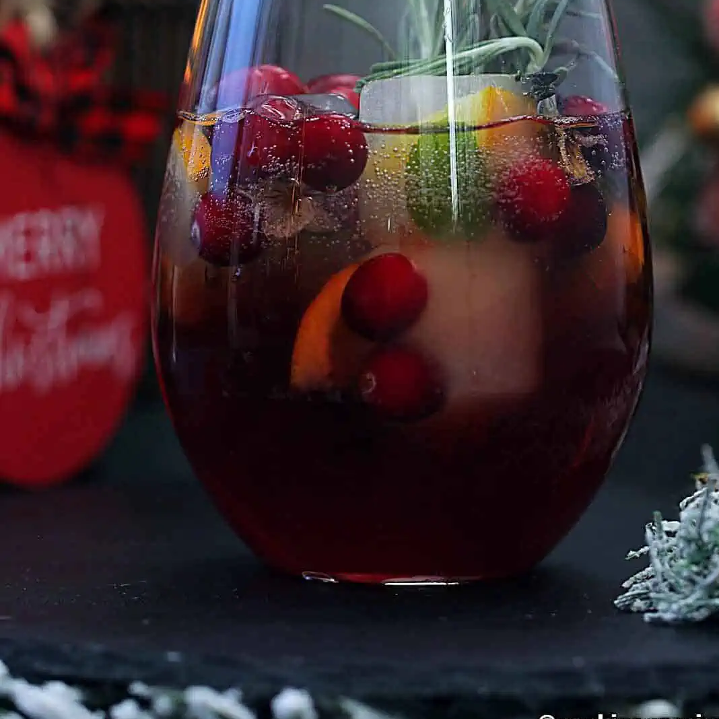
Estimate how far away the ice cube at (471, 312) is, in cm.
58.4
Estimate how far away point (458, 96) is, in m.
0.59
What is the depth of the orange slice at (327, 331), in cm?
58.5
